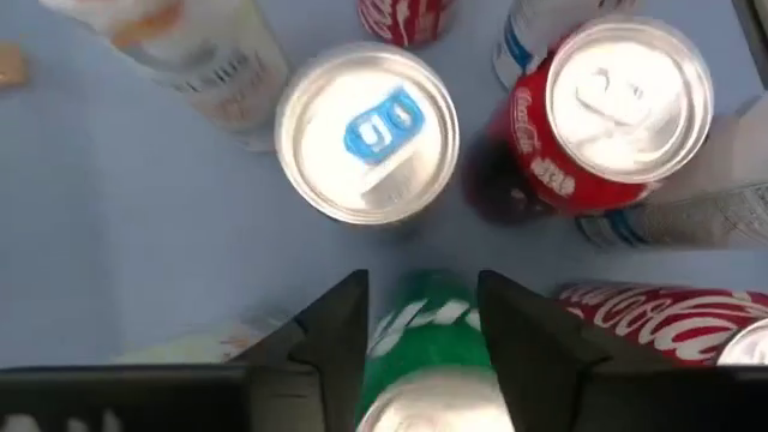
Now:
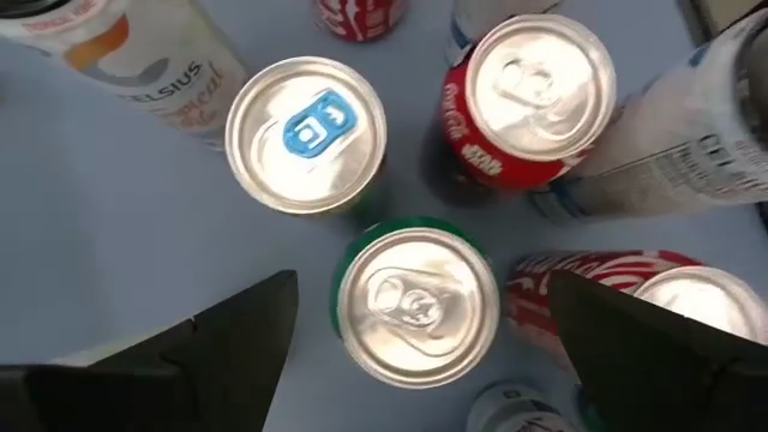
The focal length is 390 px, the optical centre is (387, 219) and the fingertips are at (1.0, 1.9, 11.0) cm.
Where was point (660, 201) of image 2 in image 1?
[748, 234]
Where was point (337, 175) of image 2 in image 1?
[400, 185]
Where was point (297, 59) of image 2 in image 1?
[365, 53]
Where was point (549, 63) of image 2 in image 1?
[637, 74]
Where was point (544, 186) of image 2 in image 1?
[604, 210]
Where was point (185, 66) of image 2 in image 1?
[232, 57]
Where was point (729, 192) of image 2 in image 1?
out of view
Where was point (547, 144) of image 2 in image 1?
[629, 165]
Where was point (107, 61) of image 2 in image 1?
[152, 43]
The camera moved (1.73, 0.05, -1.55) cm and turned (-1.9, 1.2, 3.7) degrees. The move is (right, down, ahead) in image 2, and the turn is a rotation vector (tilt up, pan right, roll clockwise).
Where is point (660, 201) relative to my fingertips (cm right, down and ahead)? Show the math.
Match in image 1: (748, 234)
Lens distortion: small
Without the rotation = (748, 234) rotated by (1.9, -1.2, -3.7) degrees = (733, 198)
Disparity in x = 733 - 660 = 73 px
Pixels from centre = 733 - 387 = 346 px
Depth = (focal length * move right - pixels from centre * move ahead) / disparity = (390 * 1.73 - 346 * (-1.55)) / 73 = (674.7 - (-536.3)) / 73 = 1211 / 73 = 16.6 cm
Right of the camera ≈ 11.8 cm
Down from the camera ≈ -0.8 cm
Offset = (right, down, depth) - fingertips = (11.8, -0.8, 16.6) - (1.0, 1.9, 11.0) = (10.8, -2.7, 5.6) cm
Would the fingertips close on that exact spot? no
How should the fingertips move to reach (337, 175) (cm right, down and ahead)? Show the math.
Match in image 1: (400, 185)
Lens distortion: small
Without the rotation = (400, 185) rotated by (1.9, -1.2, -3.7) degrees = (389, 171)
Disparity in x = 389 - 337 = 52 px
Pixels from centre = 389 - 387 = 2 px
Depth = (focal length * move right - pixels from centre * move ahead) / disparity = (390 * 1.73 - 2 * (-1.55)) / 52 = (674.7 - (-3.1)) / 52 = 677.8 / 52 = 13.0 cm
Right of the camera = (x - centre x) * depth / focal length = (337 - 387) * 13.0 / 390 = -1.7 cm
Down from the camera = (y - centre y) * depth / focal length = (175 - 219) * 13.0 / 390 = -1.5 cm
Offset = (right, down, depth) - fingertips = (-1.7, -1.5, 13.0) - (1.0, 1.9, 11.0) = (-2.7, -3.4, 2.0) cm
Would the fingertips close on that exact spot? no
